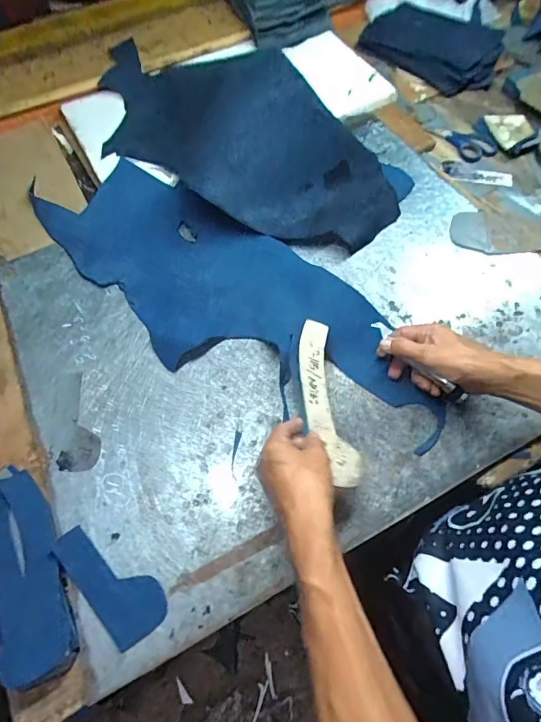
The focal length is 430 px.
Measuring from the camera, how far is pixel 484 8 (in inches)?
39.32

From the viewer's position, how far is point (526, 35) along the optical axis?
0.974 m

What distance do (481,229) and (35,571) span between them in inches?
30.17

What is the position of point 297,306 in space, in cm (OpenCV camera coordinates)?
(3.7, -7.4, 58.6)

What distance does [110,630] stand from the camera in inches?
17.29

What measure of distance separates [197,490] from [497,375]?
36.2 centimetres

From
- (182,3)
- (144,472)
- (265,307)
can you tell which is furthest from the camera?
(182,3)

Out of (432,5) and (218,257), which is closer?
(218,257)

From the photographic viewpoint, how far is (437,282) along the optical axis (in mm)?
647

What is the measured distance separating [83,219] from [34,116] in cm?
33.6

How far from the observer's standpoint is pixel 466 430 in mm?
527

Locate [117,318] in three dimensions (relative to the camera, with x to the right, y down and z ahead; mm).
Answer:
(-228, -63, 639)

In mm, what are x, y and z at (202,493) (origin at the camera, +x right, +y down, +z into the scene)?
(-81, 158, 509)

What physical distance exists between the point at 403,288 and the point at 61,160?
0.703 meters

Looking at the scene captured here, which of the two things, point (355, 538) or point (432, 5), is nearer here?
point (355, 538)

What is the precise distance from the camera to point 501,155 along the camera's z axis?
81.1 cm

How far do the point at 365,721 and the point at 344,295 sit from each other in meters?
0.441

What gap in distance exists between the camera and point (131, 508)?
50.3 cm

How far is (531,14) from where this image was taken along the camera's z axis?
0.985 metres

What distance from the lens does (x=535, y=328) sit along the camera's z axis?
59.0cm

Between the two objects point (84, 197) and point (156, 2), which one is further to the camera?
point (156, 2)

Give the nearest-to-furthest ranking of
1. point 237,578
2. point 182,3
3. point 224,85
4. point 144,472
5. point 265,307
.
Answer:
point 237,578
point 144,472
point 265,307
point 224,85
point 182,3

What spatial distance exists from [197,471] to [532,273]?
55.5cm
